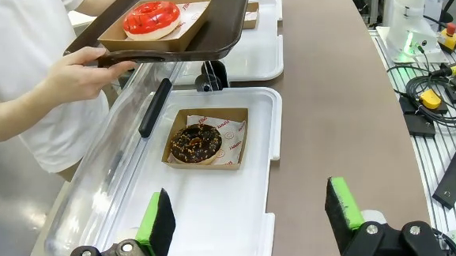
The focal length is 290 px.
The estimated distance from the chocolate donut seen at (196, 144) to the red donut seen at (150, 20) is 22.8 centimetres.
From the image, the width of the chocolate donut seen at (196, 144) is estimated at 9.1 centimetres.
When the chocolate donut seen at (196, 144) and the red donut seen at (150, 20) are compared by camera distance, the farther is the chocolate donut.
